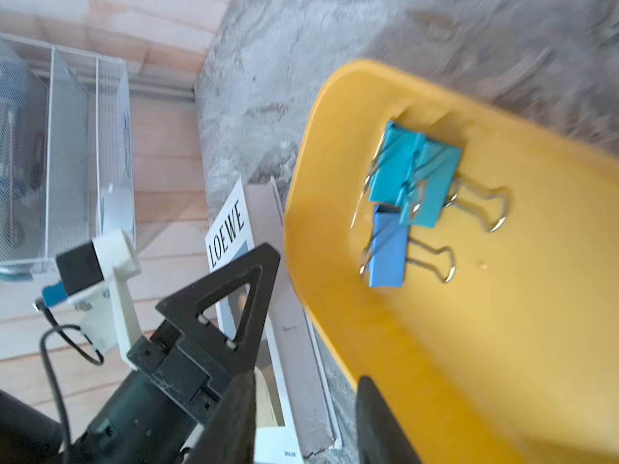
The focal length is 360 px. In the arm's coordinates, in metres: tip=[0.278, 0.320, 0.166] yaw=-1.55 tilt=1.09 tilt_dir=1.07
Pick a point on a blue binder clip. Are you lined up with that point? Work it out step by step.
Blue binder clip: pixel (384, 258)
Spot straight below the gripper: (575, 303)
Offset right in the picture ≈ -0.107 m
Offset up in the picture ≈ 0.005 m
Picture right, in the arm's axes = (cos(yaw), sin(yaw)) = (cos(-1.55), sin(-1.55)) = (0.021, -1.000)
Picture up, in the arm's axes = (-sin(yaw), cos(yaw)) = (1.000, 0.021)
Move = offset right × picture right + offset up × picture up = -0.107 × (0.021, -1.000) + 0.005 × (1.000, 0.021) = (0.003, 0.107) m
Target = tip + move = (0.278, 0.320) + (0.003, 0.107) = (0.281, 0.427) m
Distance to move = √(0.003² + 0.107²) = 0.107 m
Lined up (within 0.02 m)? 0.107 ≥ 0.02, so no
